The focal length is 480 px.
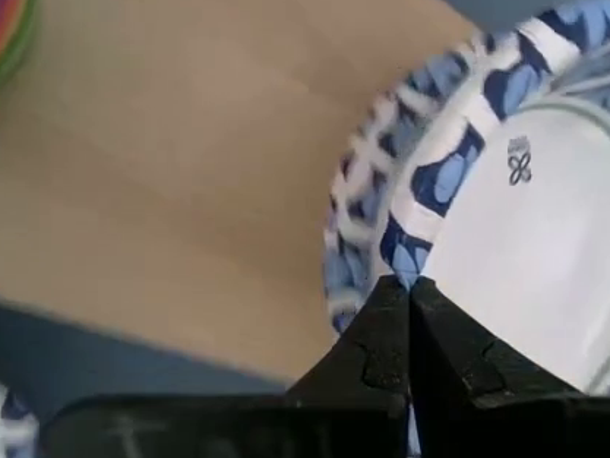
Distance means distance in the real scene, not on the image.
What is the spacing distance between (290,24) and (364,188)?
0.093 metres

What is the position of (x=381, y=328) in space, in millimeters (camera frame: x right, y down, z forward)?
(13, 16, 78)

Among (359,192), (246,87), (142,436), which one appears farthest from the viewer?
(246,87)

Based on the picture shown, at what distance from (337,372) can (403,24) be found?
0.209 m

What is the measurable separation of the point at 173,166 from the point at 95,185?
1.18 inches

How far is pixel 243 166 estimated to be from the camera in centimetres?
21.2

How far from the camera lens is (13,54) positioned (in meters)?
0.166

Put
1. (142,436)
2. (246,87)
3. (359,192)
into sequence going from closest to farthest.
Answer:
(142,436), (359,192), (246,87)

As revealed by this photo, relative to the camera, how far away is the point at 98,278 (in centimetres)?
19.9

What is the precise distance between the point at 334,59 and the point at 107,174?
0.365ft

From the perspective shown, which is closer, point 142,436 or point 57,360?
point 142,436

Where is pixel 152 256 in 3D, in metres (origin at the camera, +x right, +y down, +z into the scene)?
(-0.062, 0.011, 0.204)

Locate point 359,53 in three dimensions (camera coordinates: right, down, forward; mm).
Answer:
(26, -84, 223)

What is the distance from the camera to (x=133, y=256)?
0.663 feet

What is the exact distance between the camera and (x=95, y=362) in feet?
0.740

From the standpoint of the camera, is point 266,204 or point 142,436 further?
point 266,204

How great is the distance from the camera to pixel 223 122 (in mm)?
208

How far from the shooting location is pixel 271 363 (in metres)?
0.223

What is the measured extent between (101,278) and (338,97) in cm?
12.9

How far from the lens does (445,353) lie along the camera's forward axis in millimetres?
69

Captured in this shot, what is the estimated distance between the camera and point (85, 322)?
0.200m

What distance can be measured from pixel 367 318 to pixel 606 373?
20.6 centimetres
